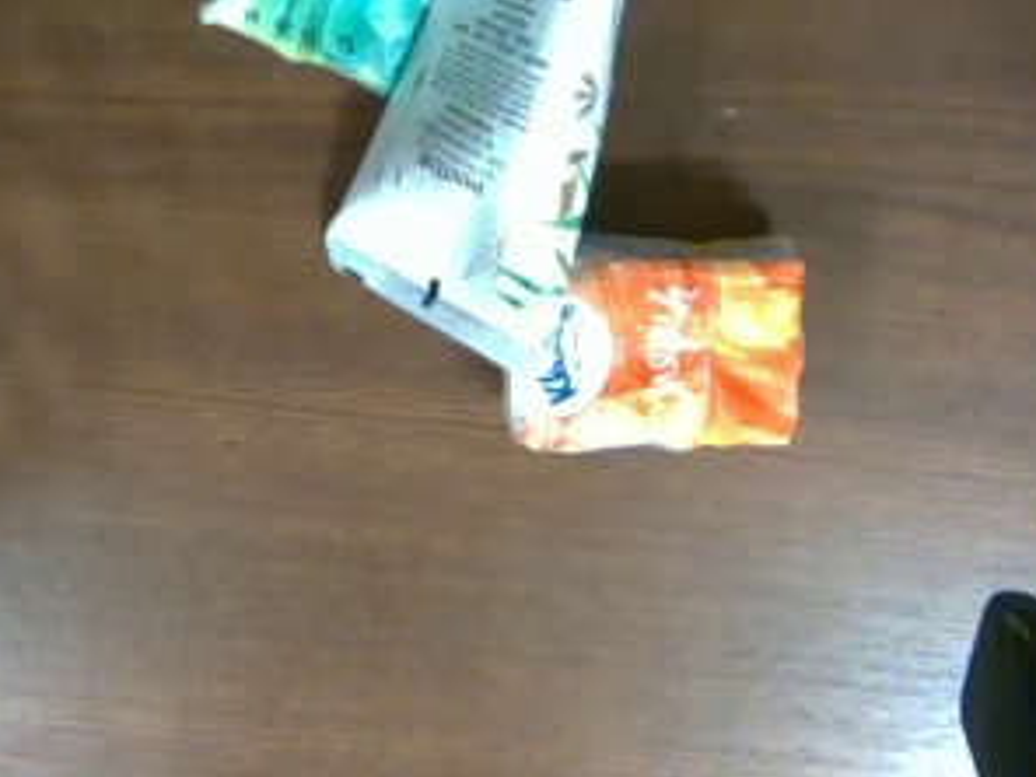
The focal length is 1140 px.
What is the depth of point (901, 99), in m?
0.300
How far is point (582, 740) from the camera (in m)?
0.341
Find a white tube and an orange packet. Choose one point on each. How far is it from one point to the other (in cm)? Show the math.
White tube: at (456, 225), depth ≈ 28.0 cm
Orange packet: at (666, 369), depth ≈ 29.2 cm
Difference in the image plane ≈ 6.5 cm
Depth difference = 29.2 − 28.0 = 1.2 cm
Distance = √(difference in the image plane² + depth difference²) = √(6.5² + 1.2²) = 6.6 cm
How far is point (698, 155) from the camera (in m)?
0.306
